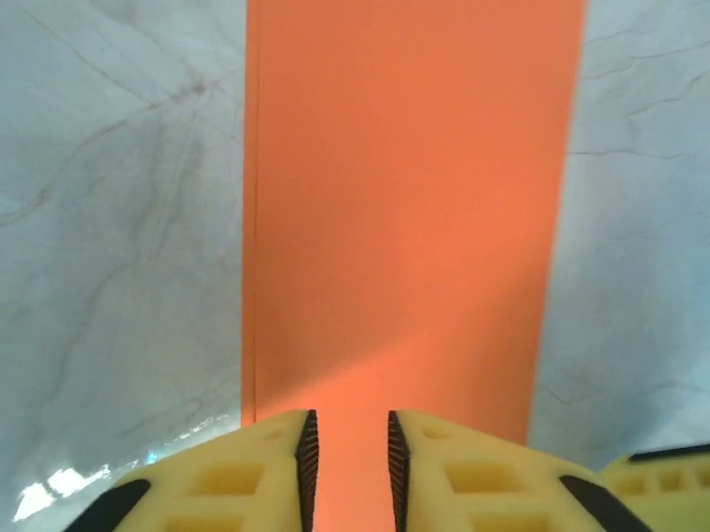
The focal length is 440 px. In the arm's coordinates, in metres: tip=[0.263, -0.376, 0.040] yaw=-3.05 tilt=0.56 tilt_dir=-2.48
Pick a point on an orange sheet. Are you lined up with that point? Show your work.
Orange sheet: at (411, 222)
Spot straight below the gripper: (311, 391)
Error right in the picture ≈ 0.029 m
Error up in the picture ≈ 0.043 m
Picture right, in the arm's axes = (cos(yaw), sin(yaw)) = (cos(-3.05), sin(-3.05)) = (-0.996, -0.091)
Picture up, in the arm's axes = (-sin(yaw), cos(yaw)) = (0.091, -0.996)
Move = error right × picture right + error up × picture up = 0.029 × (-0.996, -0.091) + 0.043 × (0.091, -0.996) = (-0.025, -0.045) m
New position = tip + move = (0.263, -0.376) + (-0.025, -0.045) = (0.238, -0.421) m
Length of the move = √((-0.025)² + (-0.045)²) = 0.051 m
Lined up (within 0.02 m)? 0.051 ≥ 0.02, so no
